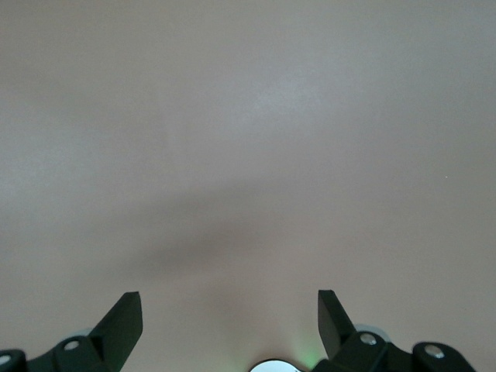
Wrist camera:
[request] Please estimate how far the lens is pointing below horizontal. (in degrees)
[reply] 80 deg
